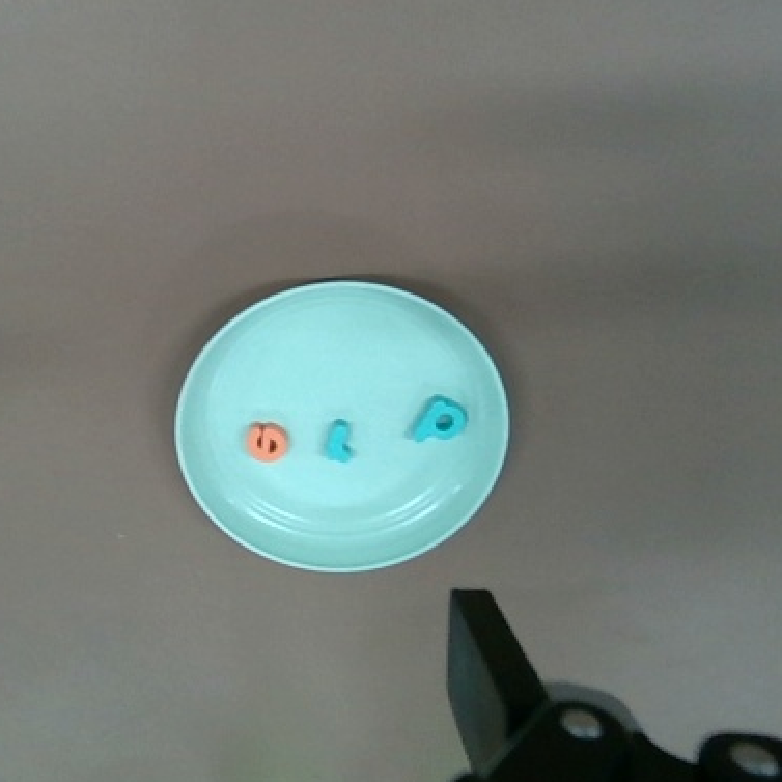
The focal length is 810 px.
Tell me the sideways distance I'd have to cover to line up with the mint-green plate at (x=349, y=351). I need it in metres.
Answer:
It's 0.058 metres to the right.
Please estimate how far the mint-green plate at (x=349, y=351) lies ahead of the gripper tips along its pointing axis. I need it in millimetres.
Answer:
Still 318 millimetres.
